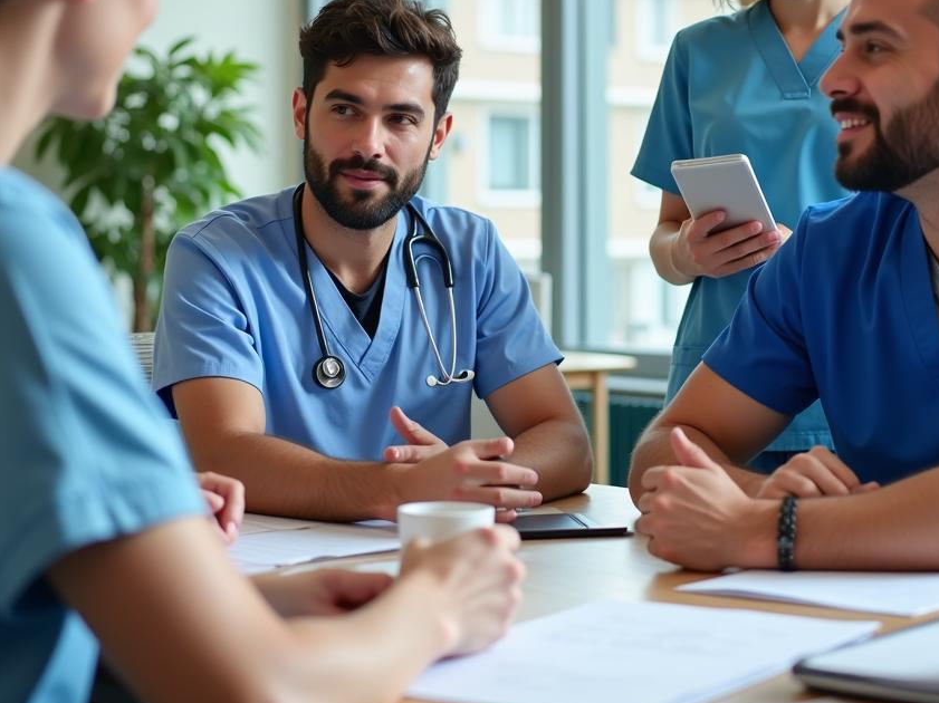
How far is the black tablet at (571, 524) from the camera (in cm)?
161.7
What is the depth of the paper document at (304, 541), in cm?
155.5
